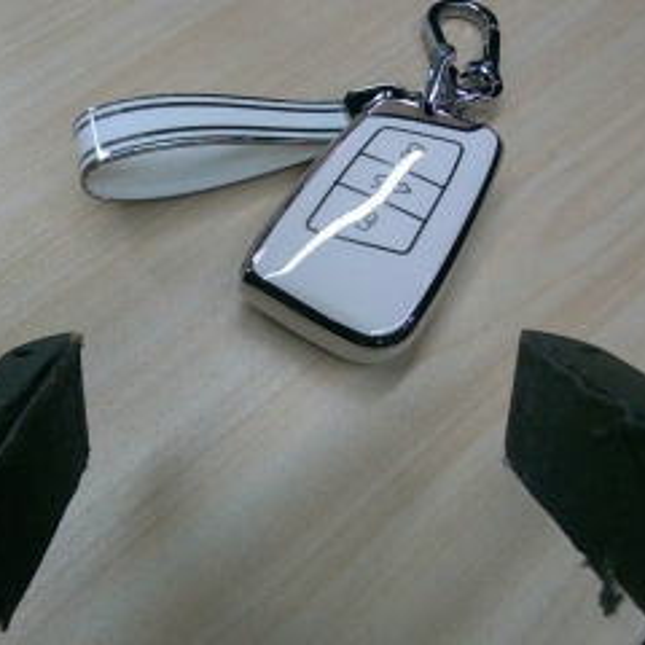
Q: Does the striped white strap seen at (170, 143) or the silver carabiner seen at (455, 87) sit farther from the camera? Format: JSON
A: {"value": "silver carabiner"}
Q: What's the depth of the fob seen at (353, 251) in this frame? Report lengths in centimetres. Format: JSON
A: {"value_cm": 12.5}
Q: Hey, how wide's the fob seen at (353, 251)? Report lengths in centimetres. Format: JSON
A: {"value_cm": 3.8}
